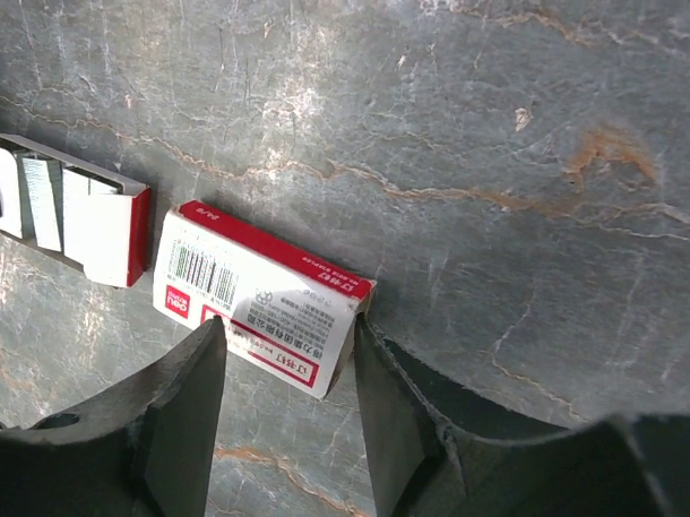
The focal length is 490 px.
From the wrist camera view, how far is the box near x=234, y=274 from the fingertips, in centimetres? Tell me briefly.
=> The separation between the fingertips and the box near x=234, y=274 measures 2.3 centimetres.
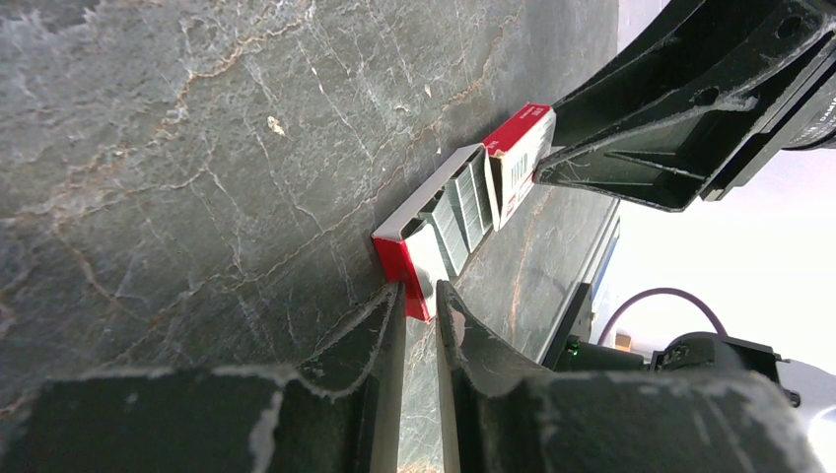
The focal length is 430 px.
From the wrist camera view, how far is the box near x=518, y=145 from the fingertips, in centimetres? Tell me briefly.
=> The separation between the fingertips and the box near x=518, y=145 measures 8.6 centimetres.
